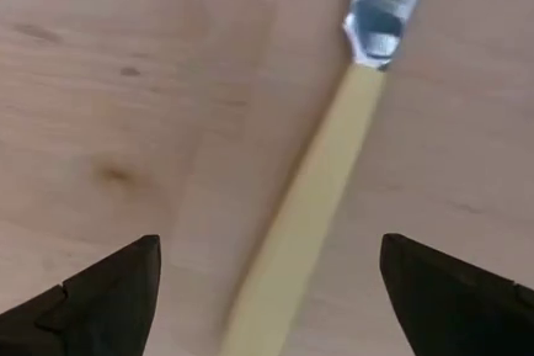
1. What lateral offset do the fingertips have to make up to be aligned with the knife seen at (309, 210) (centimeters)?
1.6 centimeters right or so.
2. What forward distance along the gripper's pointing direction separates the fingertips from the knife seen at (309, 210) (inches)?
1.0 inches in the pointing direction.
